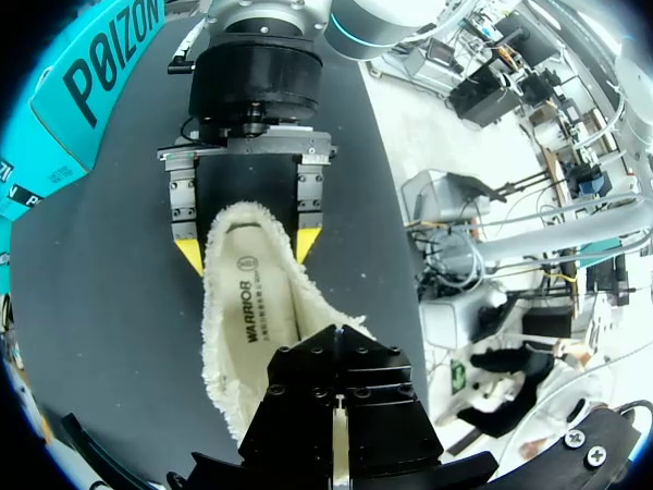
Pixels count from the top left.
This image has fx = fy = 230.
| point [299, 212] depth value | 0.18 metres |
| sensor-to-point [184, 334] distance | 0.17 metres |
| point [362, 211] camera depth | 0.25 metres |
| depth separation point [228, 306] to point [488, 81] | 0.95 metres |
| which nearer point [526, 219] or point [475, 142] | Point [526, 219] |
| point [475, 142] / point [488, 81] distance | 0.59 metres |
